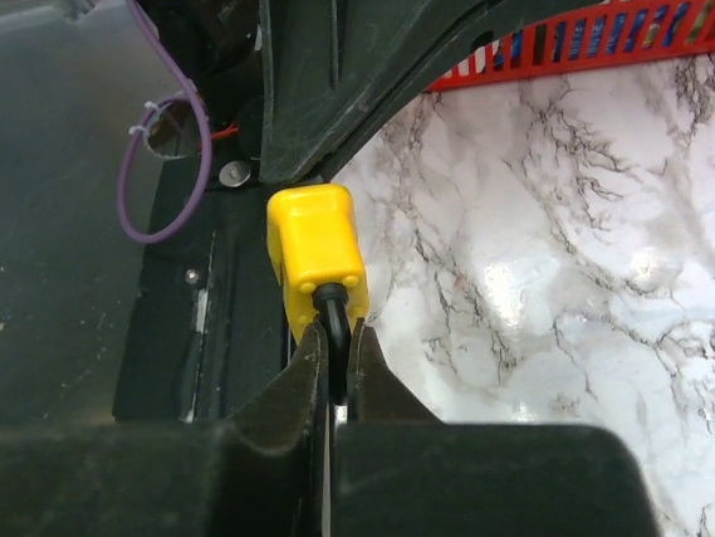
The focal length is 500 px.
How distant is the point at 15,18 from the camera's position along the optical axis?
68.4 cm

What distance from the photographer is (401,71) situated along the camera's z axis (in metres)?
0.145

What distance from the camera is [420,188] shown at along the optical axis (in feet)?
1.296

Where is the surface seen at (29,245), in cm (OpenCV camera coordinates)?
(-29.8, -2.1, 44.9)

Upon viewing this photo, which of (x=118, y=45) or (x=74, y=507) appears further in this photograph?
(x=118, y=45)

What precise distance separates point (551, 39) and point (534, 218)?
0.487 ft

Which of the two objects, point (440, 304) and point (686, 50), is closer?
point (440, 304)

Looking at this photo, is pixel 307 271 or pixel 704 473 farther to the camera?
pixel 704 473

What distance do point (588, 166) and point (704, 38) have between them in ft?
0.464

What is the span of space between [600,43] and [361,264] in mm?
359

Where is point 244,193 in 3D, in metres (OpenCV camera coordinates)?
(-0.098, -0.065, 0.430)

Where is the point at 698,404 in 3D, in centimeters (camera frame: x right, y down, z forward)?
(19.5, 7.8, 27.5)

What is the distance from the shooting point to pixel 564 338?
0.310 metres

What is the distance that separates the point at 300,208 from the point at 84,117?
19.55 inches

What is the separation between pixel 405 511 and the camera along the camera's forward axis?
1.19 inches

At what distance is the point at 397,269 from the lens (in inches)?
14.23

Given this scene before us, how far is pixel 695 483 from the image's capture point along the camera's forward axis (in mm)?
256

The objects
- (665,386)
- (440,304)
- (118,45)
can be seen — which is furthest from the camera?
(118,45)

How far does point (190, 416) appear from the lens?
13.05 inches

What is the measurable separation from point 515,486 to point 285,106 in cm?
14.5

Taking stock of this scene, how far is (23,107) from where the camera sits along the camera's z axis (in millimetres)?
569

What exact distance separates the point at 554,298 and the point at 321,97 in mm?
236

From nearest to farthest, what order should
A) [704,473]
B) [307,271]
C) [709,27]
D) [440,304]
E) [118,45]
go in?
1. [307,271]
2. [704,473]
3. [440,304]
4. [709,27]
5. [118,45]
